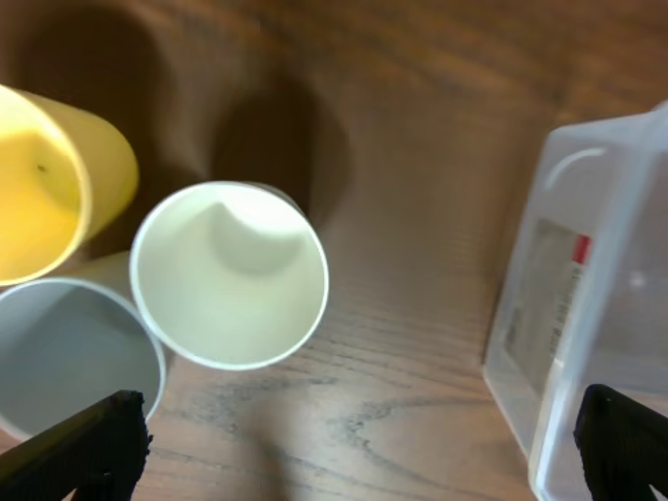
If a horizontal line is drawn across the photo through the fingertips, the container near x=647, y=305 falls above it.
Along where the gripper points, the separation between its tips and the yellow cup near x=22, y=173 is 6 inches.
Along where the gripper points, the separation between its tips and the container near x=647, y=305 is 7 inches.
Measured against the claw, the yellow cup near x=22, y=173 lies left.
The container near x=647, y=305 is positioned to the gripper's right.
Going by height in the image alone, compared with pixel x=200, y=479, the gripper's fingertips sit higher.
